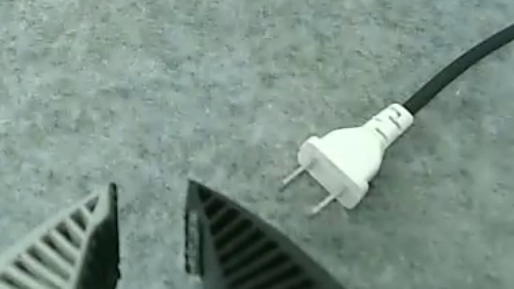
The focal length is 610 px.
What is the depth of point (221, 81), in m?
0.221
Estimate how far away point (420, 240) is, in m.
0.193
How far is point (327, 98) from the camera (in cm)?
22.0
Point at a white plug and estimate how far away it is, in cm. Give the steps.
Position in the image: (344, 158)
Edges: (322, 137), (376, 173)
Span in pixels = √((376 - 322)² + (173 - 137)²) = 65 px
Real span ≈ 2.0 cm
Distance from the camera = focal length · real span / span in pixels = 610 · 2.0 / 65 = 18.8 cm
